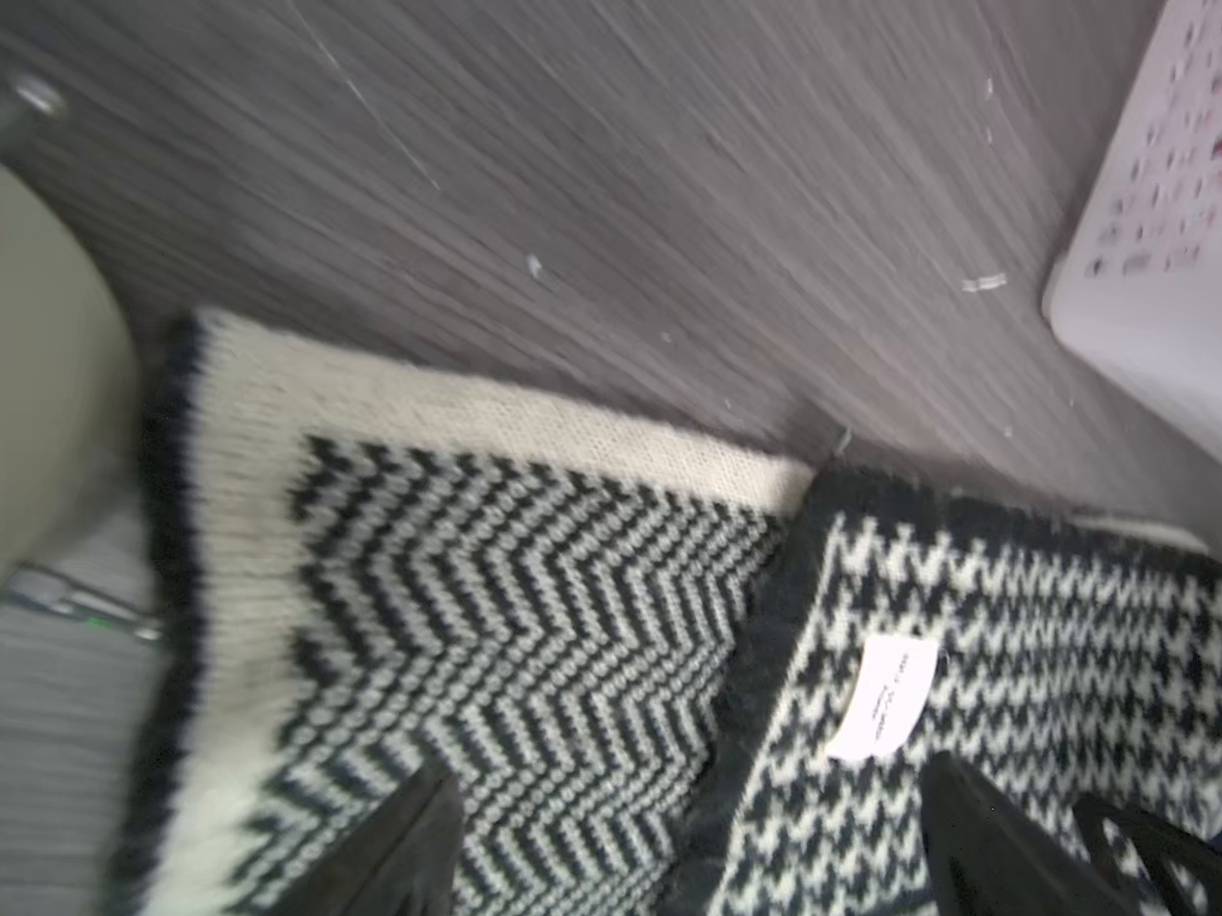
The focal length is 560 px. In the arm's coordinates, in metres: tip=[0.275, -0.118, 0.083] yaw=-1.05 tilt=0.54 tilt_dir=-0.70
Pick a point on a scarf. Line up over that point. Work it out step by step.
Scarf: pixel (526, 619)
Spot straight below the gripper: (558, 620)
Offset right in the picture ~ -0.008 m
Offset up in the picture ~ 0.001 m
Picture right, in the arm's axes = (cos(yaw), sin(yaw)) = (cos(-1.05), sin(-1.05)) = (0.498, -0.867)
Picture up, in the arm's axes = (-sin(yaw), cos(yaw)) = (0.867, 0.498)
Move = offset right * picture right + offset up * picture up = -0.008 * (0.498, -0.867) + 0.001 * (0.867, 0.498) = (-0.003, 0.007) m
Target = tip + move = (0.275, -0.118) + (-0.003, 0.007) = (0.272, -0.111) m
Length of the move = sqrt((-0.003)**2 + 0.007**2) = 0.008 m
Lined up already (within 0.02 m)? 0.008 < 0.02, so yes
